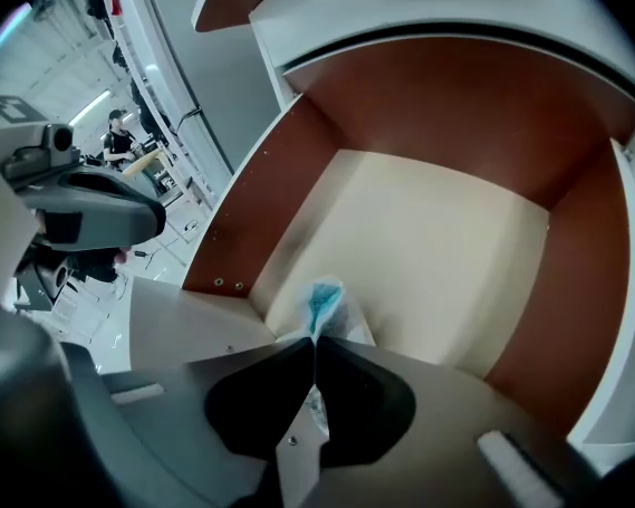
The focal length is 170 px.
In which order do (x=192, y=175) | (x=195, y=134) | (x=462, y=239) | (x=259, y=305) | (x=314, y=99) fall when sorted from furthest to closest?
1. (x=192, y=175)
2. (x=195, y=134)
3. (x=259, y=305)
4. (x=314, y=99)
5. (x=462, y=239)

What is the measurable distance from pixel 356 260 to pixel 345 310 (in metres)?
0.077

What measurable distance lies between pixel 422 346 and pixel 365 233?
4.89 inches

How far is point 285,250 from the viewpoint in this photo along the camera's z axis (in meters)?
0.234

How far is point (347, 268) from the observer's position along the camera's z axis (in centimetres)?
18.0

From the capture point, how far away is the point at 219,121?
39.9cm

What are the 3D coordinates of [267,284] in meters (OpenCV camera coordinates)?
(-0.072, 0.043, 0.234)

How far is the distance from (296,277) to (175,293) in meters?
0.147

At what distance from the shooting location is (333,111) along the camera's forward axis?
0.563ft

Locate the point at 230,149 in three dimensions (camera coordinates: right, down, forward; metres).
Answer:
(-0.289, -0.350, 0.474)

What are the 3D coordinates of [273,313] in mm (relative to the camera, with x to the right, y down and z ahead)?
(-58, 78, 213)

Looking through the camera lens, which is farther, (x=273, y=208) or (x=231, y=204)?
(x=273, y=208)

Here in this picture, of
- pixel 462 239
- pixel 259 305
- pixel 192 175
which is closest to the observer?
pixel 462 239

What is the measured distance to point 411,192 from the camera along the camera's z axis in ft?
0.539

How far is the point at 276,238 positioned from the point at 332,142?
16.4 centimetres

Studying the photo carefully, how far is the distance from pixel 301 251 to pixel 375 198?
0.367ft

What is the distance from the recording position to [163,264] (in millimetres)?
1095

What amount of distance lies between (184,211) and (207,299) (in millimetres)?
1803

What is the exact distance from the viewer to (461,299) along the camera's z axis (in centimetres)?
11.6

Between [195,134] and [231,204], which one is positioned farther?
[195,134]

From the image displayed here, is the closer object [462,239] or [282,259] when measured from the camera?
[462,239]

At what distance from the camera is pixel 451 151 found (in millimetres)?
129

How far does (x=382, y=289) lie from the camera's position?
15.6cm
